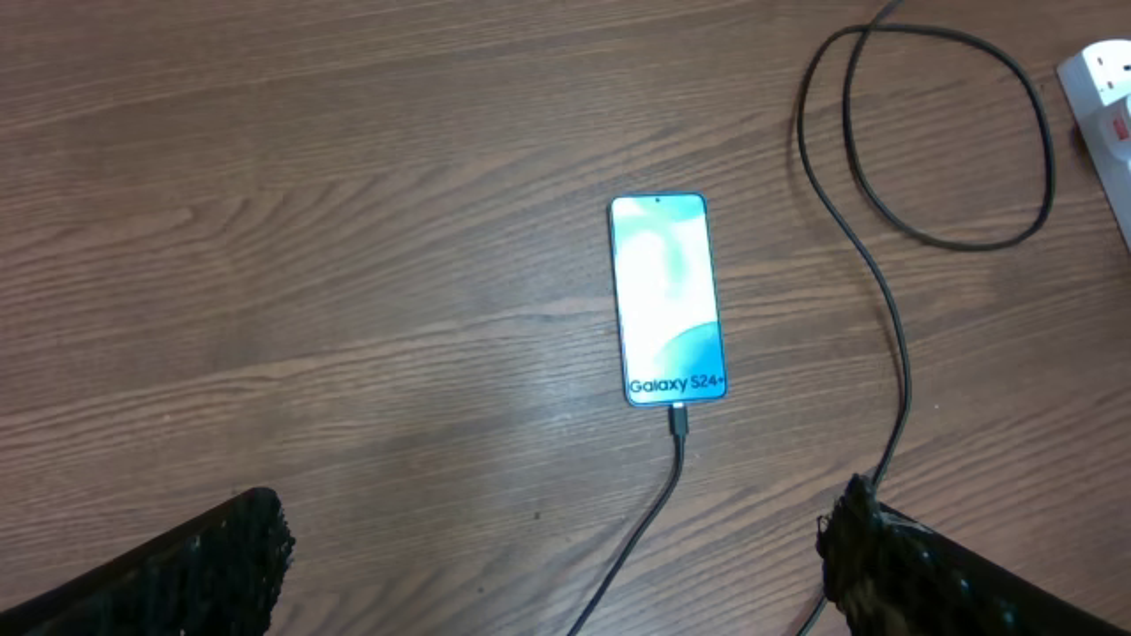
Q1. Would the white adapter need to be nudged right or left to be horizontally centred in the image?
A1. left

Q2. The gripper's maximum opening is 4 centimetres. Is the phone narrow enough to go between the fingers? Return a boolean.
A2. false

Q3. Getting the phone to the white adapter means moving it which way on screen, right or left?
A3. right

